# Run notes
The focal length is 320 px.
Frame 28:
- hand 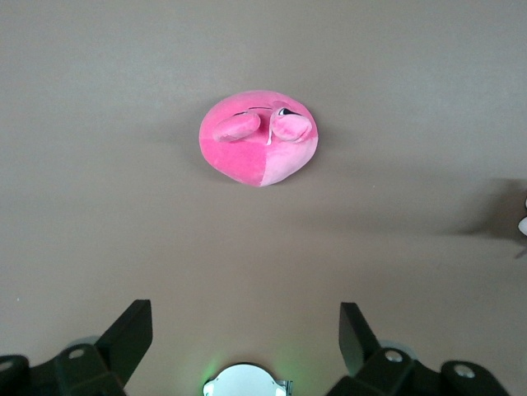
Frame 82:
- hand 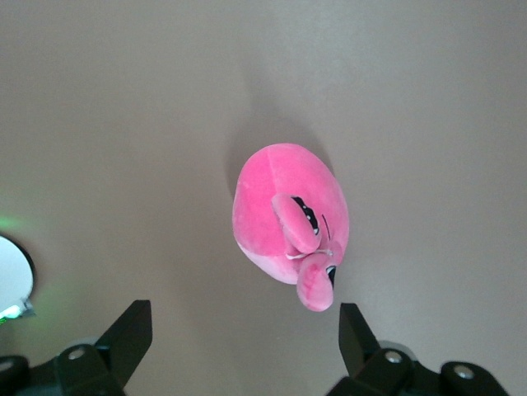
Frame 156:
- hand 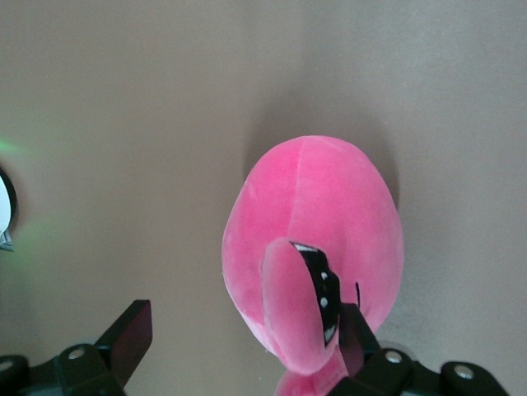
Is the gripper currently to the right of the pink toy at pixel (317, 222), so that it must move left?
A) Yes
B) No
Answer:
B) No
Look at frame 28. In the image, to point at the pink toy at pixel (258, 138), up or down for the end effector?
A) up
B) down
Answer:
A) up
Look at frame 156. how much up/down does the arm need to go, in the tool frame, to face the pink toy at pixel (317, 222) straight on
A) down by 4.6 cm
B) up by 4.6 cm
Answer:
B) up by 4.6 cm
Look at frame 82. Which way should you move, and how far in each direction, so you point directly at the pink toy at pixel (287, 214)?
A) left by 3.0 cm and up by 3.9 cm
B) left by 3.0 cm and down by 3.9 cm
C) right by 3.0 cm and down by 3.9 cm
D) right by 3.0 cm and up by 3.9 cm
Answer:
D) right by 3.0 cm and up by 3.9 cm
